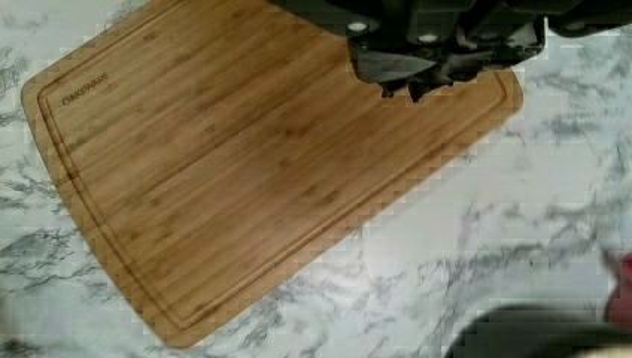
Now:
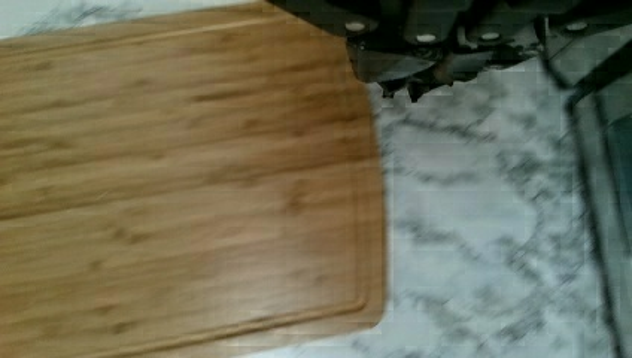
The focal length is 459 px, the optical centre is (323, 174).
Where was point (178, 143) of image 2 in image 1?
[293, 44]
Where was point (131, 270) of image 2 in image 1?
[313, 155]
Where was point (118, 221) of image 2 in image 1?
[281, 124]
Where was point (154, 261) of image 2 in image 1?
[326, 140]
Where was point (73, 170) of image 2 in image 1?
[223, 104]
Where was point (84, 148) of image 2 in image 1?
[221, 83]
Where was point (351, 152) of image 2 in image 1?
out of view
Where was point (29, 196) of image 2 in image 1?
[199, 139]
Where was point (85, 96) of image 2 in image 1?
[198, 43]
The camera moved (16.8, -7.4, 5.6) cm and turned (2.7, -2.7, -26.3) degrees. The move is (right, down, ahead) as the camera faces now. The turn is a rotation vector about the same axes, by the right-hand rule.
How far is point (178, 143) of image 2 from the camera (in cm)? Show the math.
In image 1: (293, 44)
Lens distortion: small
Without the rotation = (293, 44) rotated by (-2.7, 2.7, 26.3) degrees = (369, 71)
Disparity in x = 369 − 178 = 191 px
Pixels from centre = 369 − 323 = 46 px
Depth = (focal length × move right − pixels from centre × move ahead) ÷ disparity = (459 × 16.8 − 46 × 5.6) ÷ 191 = (7711.2 − 257.6) ÷ 191 = 7453.6 ÷ 191 = 39.0 cm
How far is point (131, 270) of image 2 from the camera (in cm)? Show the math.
In image 1: (313, 155)
Lens distortion: small
Without the rotation = (313, 155) rotated by (-2.7, 2.7, 26.3) degrees = (338, 178)
Disparity in x = 338 − 131 = 207 px
Pixels from centre = 338 − 323 = 15 px
Depth = (focal length × move right − pixels from centre × move ahead) ÷ disparity = (459 × 16.8 − 15 × 5.6) ÷ 207 = (7711.2 − 84) ÷ 207 = 7627.2 ÷ 207 = 36.8 cm
